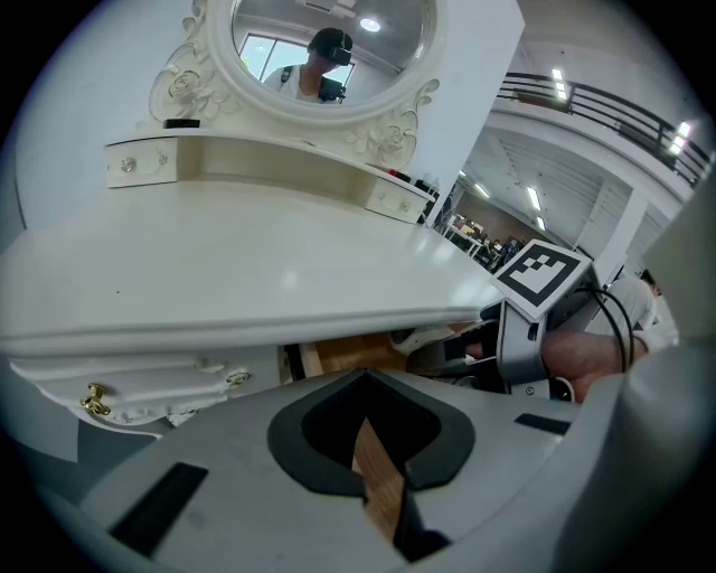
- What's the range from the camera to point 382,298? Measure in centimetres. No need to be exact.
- That's 14 cm.
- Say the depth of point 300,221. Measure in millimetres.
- That's 198 mm.
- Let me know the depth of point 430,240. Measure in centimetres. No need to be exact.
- Point 430,240 sits about 38 cm away.
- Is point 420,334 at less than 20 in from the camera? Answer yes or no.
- Yes.
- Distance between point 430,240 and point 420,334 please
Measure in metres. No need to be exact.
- Around 0.27 m.
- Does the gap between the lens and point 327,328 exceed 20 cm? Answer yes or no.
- No.
